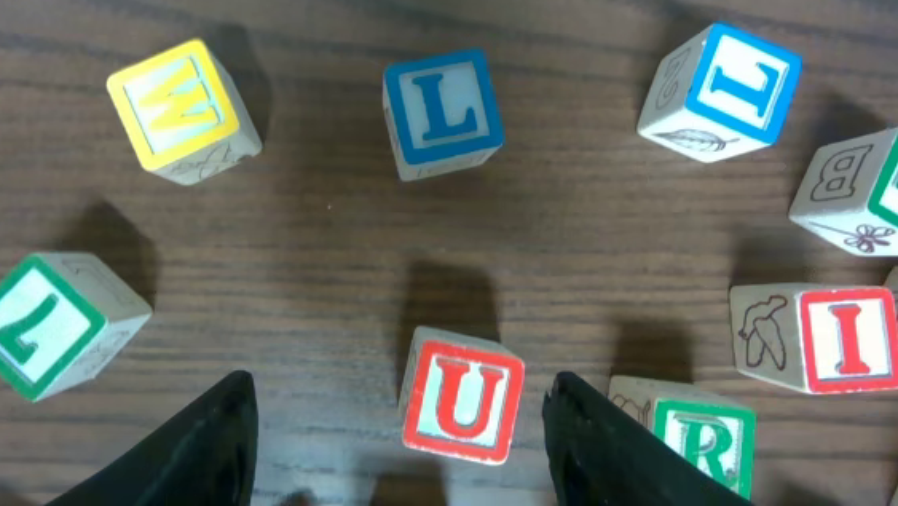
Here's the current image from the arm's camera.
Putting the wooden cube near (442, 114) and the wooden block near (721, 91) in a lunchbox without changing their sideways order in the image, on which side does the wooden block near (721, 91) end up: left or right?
right
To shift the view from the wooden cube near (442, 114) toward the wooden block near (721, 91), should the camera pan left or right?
right
